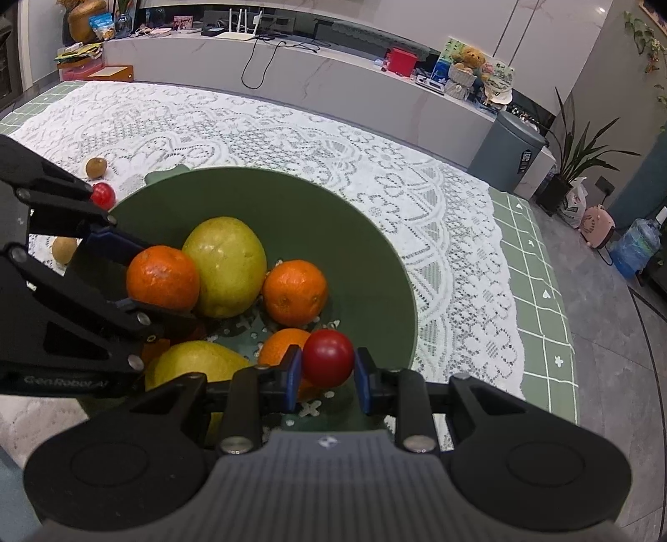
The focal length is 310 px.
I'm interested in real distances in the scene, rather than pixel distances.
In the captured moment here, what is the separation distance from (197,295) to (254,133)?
1.031 ft

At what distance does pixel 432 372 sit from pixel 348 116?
4.805 feet

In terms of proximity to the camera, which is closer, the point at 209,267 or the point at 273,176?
the point at 209,267

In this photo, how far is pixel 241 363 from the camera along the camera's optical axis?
0.514ft

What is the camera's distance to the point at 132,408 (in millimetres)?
64

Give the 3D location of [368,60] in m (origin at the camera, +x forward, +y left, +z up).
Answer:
(1.323, -0.209, 1.146)

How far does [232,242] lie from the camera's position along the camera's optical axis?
0.191m

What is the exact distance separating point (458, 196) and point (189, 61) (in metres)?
1.685

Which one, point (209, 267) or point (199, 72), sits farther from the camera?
point (199, 72)

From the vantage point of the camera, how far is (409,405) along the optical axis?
76 mm

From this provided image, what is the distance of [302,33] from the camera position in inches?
52.63

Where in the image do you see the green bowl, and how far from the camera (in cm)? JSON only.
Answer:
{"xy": [375, 258], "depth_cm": 19.9}

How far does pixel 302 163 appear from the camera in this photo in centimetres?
37.1

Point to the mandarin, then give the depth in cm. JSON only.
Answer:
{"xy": [163, 277], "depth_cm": 14.7}

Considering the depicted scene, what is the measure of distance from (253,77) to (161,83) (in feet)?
2.102

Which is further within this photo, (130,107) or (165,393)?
(130,107)

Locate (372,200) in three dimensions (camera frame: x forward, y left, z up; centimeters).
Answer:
(35.7, -5.1, 9.4)

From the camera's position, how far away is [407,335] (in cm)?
16.1

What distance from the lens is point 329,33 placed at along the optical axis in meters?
1.320

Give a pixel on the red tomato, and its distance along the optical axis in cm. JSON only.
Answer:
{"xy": [327, 359], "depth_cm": 13.9}
